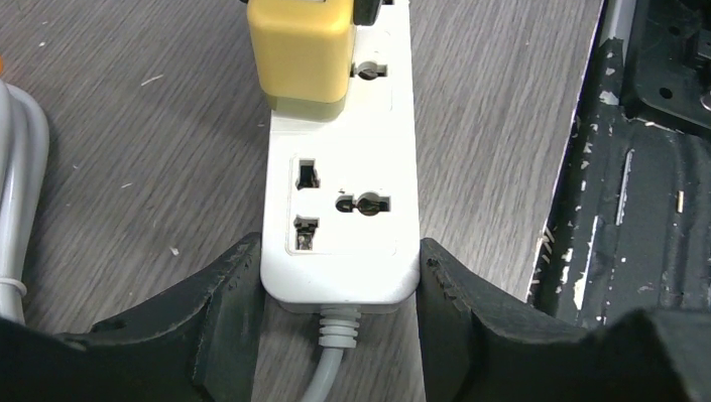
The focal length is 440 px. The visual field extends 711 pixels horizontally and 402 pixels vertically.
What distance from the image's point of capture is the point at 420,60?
0.202 meters

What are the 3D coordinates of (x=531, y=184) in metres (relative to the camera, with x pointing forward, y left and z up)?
(0.185, -0.074, 0.007)

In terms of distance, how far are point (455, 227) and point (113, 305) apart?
12.9cm

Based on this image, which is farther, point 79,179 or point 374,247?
point 79,179

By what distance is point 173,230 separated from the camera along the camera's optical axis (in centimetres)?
16.1

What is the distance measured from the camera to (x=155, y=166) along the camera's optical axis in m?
0.169

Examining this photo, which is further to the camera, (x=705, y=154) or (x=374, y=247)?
(x=705, y=154)

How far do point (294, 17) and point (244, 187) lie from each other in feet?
0.265

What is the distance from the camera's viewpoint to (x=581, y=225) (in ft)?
0.594

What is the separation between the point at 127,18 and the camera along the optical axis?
0.192 metres

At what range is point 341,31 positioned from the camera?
0.109 metres

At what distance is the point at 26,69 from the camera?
177mm

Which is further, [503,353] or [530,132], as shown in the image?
[530,132]

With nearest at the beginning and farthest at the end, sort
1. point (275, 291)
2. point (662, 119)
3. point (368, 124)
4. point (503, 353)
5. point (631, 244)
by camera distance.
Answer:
point (503, 353)
point (275, 291)
point (368, 124)
point (631, 244)
point (662, 119)

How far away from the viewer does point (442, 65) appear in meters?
0.203

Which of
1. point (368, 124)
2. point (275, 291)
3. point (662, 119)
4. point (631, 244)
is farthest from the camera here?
point (662, 119)

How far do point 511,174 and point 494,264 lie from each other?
41mm

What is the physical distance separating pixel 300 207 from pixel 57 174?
0.101m

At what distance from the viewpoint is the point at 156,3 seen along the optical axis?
0.197 meters

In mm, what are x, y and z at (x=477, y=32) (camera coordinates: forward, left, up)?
(212, -59, 82)

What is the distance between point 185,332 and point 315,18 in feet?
0.254

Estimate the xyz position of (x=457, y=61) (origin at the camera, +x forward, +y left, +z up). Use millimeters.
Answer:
(204, -48, 65)

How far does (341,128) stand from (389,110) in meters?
0.018
